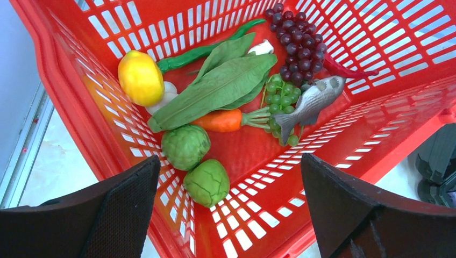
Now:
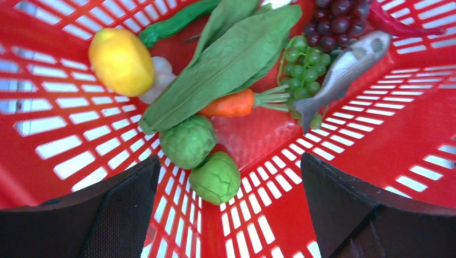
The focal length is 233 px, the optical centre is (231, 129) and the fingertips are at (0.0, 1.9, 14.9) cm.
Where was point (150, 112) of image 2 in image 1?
[159, 112]
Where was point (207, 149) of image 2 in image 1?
[203, 150]
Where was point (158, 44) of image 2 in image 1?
[168, 73]
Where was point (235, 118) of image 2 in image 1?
[226, 133]
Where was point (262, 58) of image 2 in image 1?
[248, 85]
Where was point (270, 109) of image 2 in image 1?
[255, 127]
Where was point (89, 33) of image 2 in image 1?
[122, 53]
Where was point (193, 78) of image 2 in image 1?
[195, 91]
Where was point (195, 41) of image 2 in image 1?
[196, 74]
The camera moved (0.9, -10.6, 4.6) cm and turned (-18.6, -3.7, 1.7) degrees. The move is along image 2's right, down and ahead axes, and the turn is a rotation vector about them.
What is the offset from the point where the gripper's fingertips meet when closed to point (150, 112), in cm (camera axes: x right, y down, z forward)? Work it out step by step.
Match in image 1: (159, 112)
Lens distortion: small
Corrected for the turn = (159, 112) rotated by (18.6, 3.7, -1.7) degrees = (169, 34)
Parallax in y = 34 - 112 = -78 px
Pixels from centre = 34 - 129 = -95 px
Depth = (focal length * move down - pixels from centre * move ahead) / parallax = (233 * (-10.6) - (-95) * 4.6) / (-78) = (-2469.8 - (-437)) / (-78) = -2032.8 / (-78) = 26.1 cm
Right of the camera = (x - centre x) * depth / focal length = (150 - 231) * 26.1 / 233 = -9.1 cm
Down from the camera = (y - centre y) * depth / focal length = (112 - 129) * 26.1 / 233 = -1.9 cm
From the fingertips = (right, down, depth) - fingertips = (-9.1, -1.9, 26.1) - (0.0, 1.9, 14.9) = (-9.1, -3.8, 11.2) cm
Between the fingers? no
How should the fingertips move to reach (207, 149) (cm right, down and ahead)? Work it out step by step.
Match in image 1: (203, 150)
Lens distortion: small
Corrected for the turn = (203, 150) rotated by (18.6, 3.7, -1.7) degrees = (217, 74)
Parallax in y = 74 - 149 = -75 px
Pixels from centre = 74 - 129 = -55 px
Depth = (focal length * move down - pixels from centre * move ahead) / parallax = (233 * (-10.6) - (-55) * 4.6) / (-75) = (-2469.8 - (-253)) / (-75) = -2216.8 / (-75) = 29.6 cm
Right of the camera = (x - centre x) * depth / focal length = (207 - 231) * 29.6 / 233 = -3.0 cm
Down from the camera = (y - centre y) * depth / focal length = (149 - 129) * 29.6 / 233 = 2.5 cm
From the fingertips = (right, down, depth) - fingertips = (-3.0, 2.5, 29.6) - (0.0, 1.9, 14.9) = (-3.0, 0.6, 14.7) cm
Between the fingers? no
